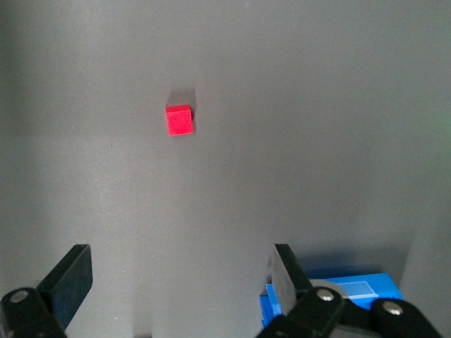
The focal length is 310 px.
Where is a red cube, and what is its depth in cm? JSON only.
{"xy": [179, 119], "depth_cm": 44.5}
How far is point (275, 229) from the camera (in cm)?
58.7
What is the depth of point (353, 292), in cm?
57.2
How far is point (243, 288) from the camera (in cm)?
63.7
